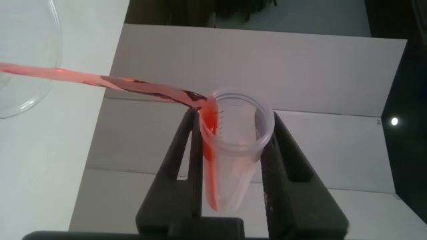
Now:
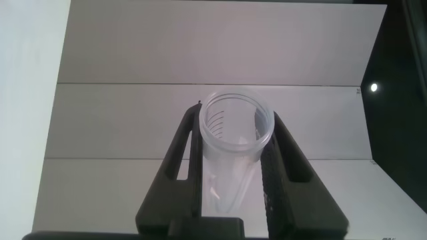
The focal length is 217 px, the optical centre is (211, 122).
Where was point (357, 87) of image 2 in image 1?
[378, 117]
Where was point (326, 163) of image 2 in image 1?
[344, 192]
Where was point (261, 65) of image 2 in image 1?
[280, 91]
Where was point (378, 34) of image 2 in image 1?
[398, 67]
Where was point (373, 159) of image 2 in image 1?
[396, 193]
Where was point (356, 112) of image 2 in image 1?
[376, 143]
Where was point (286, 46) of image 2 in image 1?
[305, 74]
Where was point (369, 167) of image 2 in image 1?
[391, 201]
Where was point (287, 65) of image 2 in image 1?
[305, 92]
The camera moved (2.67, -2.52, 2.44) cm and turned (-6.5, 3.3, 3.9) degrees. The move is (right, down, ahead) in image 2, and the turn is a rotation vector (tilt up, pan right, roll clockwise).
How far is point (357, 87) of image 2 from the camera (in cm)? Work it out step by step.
Match in image 1: (378, 117)
Lens distortion: small
With the camera's turn undone = (378, 117) rotated by (6.5, -3.3, -3.9) degrees = (359, 82)
Disparity in y = 82 - 87 = -5 px, too small to triangulate
Estimated depth ~ 130.6 cm
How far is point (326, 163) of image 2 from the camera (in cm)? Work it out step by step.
Match in image 1: (344, 192)
Lens distortion: small
With the camera's turn undone = (344, 192) rotated by (6.5, -3.3, -3.9) degrees = (327, 156)
Disparity in y = 156 - 163 = -7 px, too small to triangulate
Estimated depth ~ 114.6 cm
